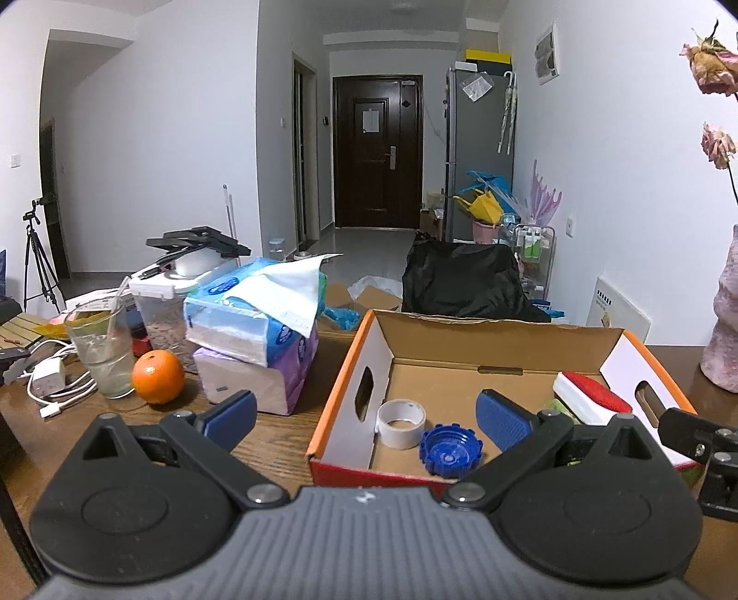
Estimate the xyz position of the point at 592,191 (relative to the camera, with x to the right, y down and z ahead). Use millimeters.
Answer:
(1004, -517, 1241)

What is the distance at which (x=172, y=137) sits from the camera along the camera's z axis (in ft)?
7.339

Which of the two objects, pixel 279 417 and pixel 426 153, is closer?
pixel 279 417

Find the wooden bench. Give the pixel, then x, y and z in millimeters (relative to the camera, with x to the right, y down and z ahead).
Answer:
(277, 443), at (-84, 126, 294)

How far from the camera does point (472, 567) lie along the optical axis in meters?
0.040

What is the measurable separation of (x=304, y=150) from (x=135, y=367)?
374.3 cm

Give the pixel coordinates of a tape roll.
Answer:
[400, 423]

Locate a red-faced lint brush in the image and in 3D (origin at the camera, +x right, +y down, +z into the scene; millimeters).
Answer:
(591, 399), at (197, 82, 251)

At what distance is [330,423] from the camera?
227 millimetres

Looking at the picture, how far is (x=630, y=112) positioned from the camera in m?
0.836

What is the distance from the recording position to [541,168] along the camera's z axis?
187.8cm

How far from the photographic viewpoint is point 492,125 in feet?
7.832

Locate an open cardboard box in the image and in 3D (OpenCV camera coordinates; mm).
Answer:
(503, 339), at (158, 38, 380)

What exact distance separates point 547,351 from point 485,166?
2594 mm

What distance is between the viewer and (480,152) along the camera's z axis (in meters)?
2.503

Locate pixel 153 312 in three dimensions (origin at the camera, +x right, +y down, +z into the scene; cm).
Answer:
(-25.7, 0.6, 35.7)

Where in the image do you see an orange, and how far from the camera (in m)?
(158,376), 0.313 m

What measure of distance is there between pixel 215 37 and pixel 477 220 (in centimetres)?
256.2

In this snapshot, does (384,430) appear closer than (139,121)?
Yes

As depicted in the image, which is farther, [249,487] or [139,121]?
[139,121]

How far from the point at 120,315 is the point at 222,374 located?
15.7 centimetres

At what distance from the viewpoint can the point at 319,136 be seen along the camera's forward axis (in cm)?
373.0
